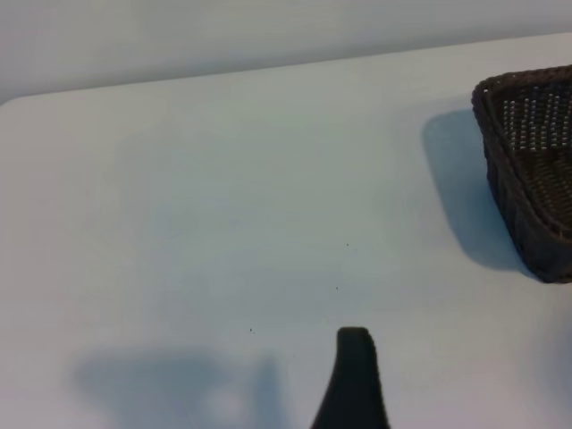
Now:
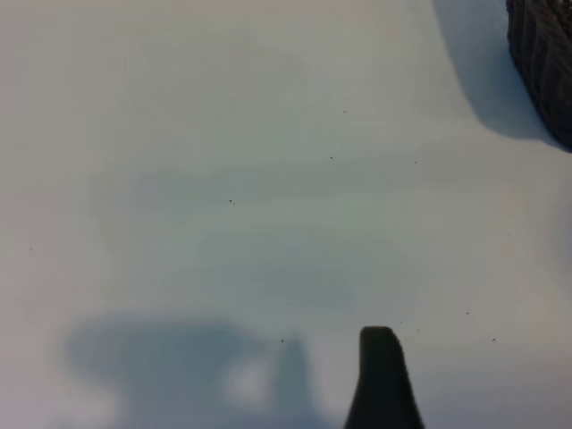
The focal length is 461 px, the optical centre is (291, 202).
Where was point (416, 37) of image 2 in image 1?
[410, 174]
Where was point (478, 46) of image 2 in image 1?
[463, 182]
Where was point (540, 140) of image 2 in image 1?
[518, 271]
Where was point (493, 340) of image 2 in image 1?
out of view
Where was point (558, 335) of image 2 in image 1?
out of view
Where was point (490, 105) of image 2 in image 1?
[474, 238]
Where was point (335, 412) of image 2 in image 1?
out of view
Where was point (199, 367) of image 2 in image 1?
out of view
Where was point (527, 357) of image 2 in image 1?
out of view
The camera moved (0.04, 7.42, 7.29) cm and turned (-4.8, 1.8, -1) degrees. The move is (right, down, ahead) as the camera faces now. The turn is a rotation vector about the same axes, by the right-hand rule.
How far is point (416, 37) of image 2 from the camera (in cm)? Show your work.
In image 1: (410, 174)
Lens distortion: small
With the camera's turn undone = (410, 174) rotated by (4.8, -1.8, 1) degrees = (396, 137)
Shift in y = 137 - 37 = 100 px
Pixels from centre = 137 - 202 = -65 px
Depth = (focal length * move down - pixels from centre * move ahead) / shift = (461 * 7.42 - (-65) * 7.29) / 100 = (3420.62 - (-473.85)) / 100 = 3894.47 / 100 = 38.9 cm
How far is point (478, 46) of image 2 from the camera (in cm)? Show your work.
In image 1: (463, 182)
Lens distortion: small
With the camera's turn undone = (463, 182) rotated by (4.8, -1.8, 1) degrees = (448, 146)
Shift in y = 146 - 46 = 100 px
Pixels from centre = 146 - 202 = -56 px
Depth = (focal length * move down - pixels from centre * move ahead) / shift = (461 * 7.42 - (-56) * 7.29) / 100 = (3420.62 - (-408.24)) / 100 = 3828.86 / 100 = 38.3 cm
